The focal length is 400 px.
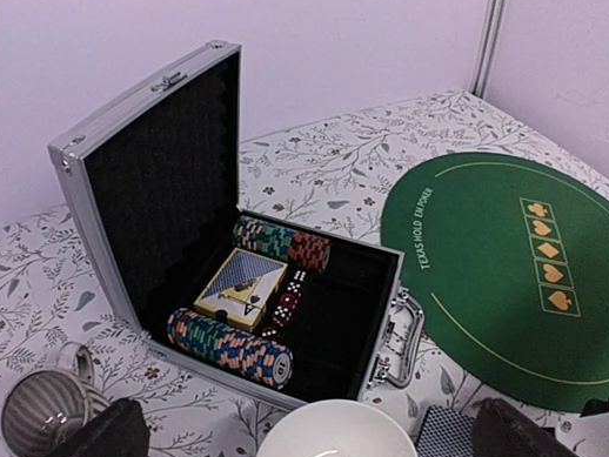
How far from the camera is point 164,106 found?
279 millimetres

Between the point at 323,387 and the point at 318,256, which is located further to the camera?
the point at 318,256

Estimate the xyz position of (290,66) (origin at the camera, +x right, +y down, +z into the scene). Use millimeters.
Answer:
(-23, -265, 618)

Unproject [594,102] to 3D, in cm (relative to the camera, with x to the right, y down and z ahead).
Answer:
(60.2, -26.0, 65.5)

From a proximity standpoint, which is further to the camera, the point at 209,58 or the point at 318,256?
the point at 318,256

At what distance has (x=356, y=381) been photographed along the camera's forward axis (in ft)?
1.05

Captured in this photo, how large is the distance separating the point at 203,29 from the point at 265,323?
0.40 metres

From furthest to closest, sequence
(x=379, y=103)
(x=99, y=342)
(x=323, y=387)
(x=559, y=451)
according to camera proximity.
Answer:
(x=379, y=103), (x=99, y=342), (x=323, y=387), (x=559, y=451)

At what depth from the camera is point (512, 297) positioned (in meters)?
0.43

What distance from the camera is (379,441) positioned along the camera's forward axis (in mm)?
271

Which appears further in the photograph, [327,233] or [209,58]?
[327,233]

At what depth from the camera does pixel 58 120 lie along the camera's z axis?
18.21 inches

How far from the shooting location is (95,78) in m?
0.46

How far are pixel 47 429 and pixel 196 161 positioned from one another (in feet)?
0.95

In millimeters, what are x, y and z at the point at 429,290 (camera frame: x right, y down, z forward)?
(142, 71, 438)

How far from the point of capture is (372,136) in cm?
68.8

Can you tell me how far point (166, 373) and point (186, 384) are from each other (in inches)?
0.96

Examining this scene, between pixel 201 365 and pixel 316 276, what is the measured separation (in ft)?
0.52

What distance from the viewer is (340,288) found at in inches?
16.77

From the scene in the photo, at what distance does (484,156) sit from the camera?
25.85 inches

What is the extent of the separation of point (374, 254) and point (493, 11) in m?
0.71

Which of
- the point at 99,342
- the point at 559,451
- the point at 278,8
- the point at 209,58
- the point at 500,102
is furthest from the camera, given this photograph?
the point at 500,102

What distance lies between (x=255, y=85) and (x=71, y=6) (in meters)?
0.31
